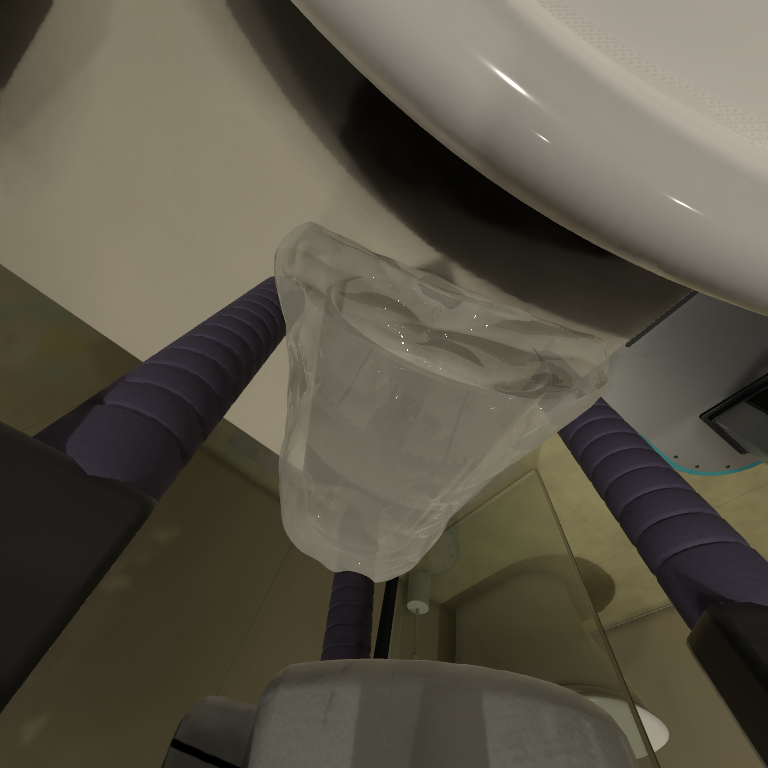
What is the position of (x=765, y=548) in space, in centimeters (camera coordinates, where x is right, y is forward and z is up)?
(131.9, 105.9, -56.9)

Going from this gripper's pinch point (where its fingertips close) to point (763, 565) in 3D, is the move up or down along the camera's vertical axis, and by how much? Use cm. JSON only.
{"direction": "down", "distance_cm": 2.8}

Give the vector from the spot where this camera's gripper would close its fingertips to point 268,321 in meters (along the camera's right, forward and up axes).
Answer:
(-0.036, -0.059, 0.019)

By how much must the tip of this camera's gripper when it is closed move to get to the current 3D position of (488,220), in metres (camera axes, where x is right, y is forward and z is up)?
(0.035, -0.022, 0.066)

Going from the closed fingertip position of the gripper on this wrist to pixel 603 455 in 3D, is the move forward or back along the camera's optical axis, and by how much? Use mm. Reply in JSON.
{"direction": "back", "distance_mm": 63}

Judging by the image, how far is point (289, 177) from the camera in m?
0.125

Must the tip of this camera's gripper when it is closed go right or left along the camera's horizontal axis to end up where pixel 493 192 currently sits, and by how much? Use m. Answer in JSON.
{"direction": "right", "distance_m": 0.035}

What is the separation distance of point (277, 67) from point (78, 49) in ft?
0.270

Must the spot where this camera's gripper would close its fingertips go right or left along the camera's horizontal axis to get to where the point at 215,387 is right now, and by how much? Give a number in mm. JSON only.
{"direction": "left", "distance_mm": 37}

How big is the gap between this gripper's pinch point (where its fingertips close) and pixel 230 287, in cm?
9.5

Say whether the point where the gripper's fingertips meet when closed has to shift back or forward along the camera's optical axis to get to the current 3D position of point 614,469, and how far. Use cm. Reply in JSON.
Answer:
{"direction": "back", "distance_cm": 6.7}

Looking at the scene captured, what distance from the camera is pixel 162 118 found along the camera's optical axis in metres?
0.124

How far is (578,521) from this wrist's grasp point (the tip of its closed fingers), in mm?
1345

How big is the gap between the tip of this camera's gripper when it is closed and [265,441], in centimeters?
9.6

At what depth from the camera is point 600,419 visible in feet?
0.279

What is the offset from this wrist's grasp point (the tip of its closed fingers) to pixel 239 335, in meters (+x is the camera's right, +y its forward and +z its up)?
(-0.039, -0.071, 0.013)

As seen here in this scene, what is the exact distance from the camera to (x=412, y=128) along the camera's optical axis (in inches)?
4.37

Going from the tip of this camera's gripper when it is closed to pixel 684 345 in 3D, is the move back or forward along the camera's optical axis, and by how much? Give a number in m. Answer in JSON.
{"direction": "forward", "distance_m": 0.468}

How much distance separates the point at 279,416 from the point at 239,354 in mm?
117

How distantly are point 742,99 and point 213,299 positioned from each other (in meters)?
0.190
